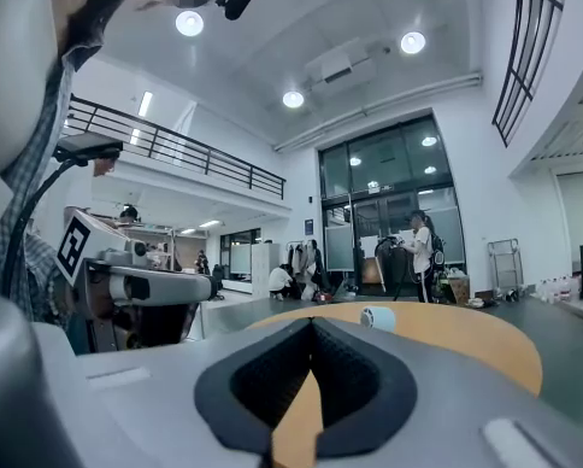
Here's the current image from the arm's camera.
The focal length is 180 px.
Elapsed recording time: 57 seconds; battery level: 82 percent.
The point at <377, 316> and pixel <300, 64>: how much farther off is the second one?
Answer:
around 189 cm
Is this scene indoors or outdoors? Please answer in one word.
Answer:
Indoors
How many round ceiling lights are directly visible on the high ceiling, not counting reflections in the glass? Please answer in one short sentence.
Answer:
There are three round ceiling lights visible on the high ceiling.
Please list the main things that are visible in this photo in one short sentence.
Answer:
The photo shows a dark gripper, a round tabletop, a small light-coloured cylindrical object, robotic equipment, several people, a railed balcony and tall glass doors.
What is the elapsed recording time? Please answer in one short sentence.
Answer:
The elapsed recording time is 57 seconds.
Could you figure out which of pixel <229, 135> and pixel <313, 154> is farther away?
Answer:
pixel <313, 154>
